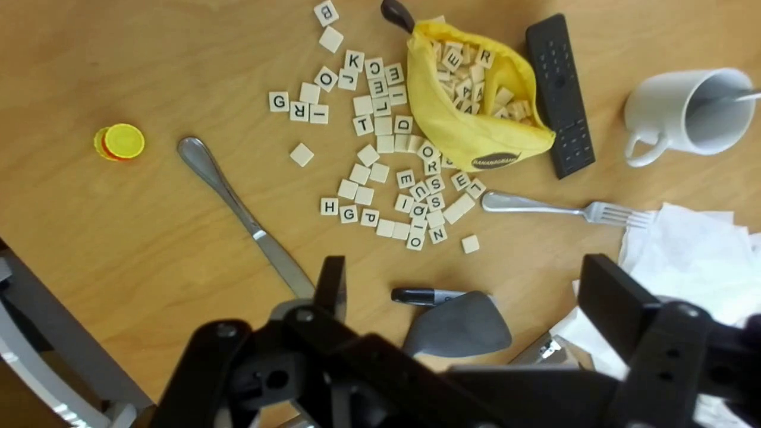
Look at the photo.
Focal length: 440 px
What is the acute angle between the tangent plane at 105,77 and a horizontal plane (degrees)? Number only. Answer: 0
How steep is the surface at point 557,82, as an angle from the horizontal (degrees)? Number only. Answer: 2
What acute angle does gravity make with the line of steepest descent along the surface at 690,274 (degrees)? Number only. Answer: 81
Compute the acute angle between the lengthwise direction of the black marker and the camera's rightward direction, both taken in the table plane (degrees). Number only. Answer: 8
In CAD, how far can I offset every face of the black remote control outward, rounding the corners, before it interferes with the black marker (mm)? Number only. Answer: 179
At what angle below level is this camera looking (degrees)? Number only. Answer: 71
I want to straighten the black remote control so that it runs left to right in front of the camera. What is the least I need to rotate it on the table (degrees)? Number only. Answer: 68
